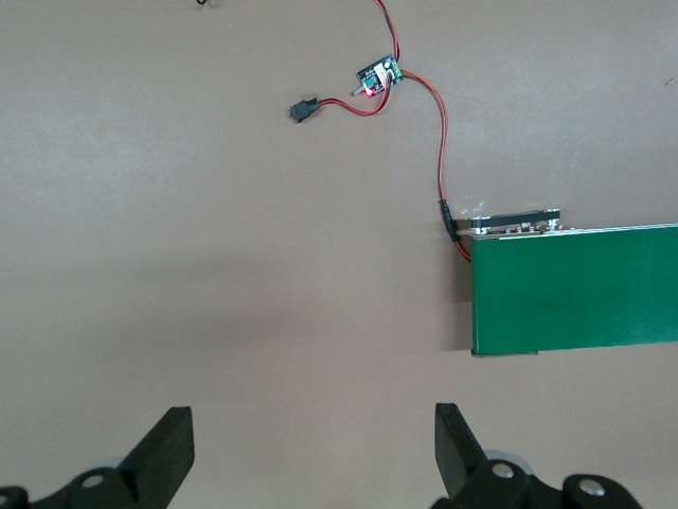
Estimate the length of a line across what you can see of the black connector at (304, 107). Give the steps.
Real span ≈ 3.8 cm
Edges: (292, 116), (317, 99)
Apparent span = sqrt((317 - 292)^2 + (116 - 99)^2) = 30 px
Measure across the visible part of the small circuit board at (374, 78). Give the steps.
Real span ≈ 6.3 cm
Edges: (354, 90), (399, 65)
Apparent span = sqrt((399 - 354)^2 + (90 - 65)^2) = 51 px
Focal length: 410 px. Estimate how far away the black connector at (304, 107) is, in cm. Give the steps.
Depth = focal length * real span / apparent span = 410 * 3.8 / 30 = 51.9 cm
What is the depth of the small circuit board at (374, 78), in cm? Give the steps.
Depth = focal length * real span / apparent span = 410 * 6.3 / 51 = 50.6 cm
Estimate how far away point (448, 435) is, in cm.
12.9
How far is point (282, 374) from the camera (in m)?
0.60
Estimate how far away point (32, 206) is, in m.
0.56
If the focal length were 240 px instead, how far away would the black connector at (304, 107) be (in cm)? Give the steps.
Depth = focal length * real span / apparent span = 240 * 3.8 / 30 = 30.4 cm
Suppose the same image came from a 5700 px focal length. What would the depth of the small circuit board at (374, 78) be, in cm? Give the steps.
Depth = focal length * real span / apparent span = 5700 * 6.3 / 51 = 704.1 cm
